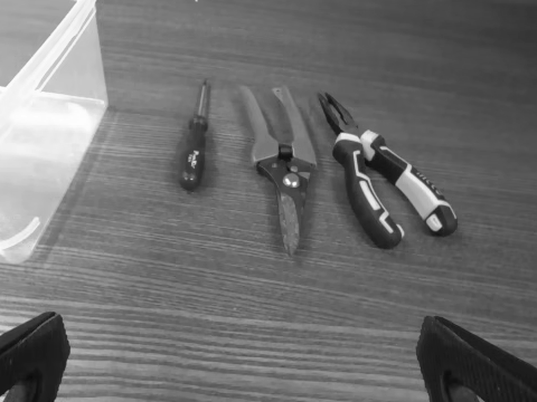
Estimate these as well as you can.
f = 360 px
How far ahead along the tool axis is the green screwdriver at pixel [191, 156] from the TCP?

~18.0 cm

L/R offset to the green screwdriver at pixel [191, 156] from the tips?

Left by 3.9 cm

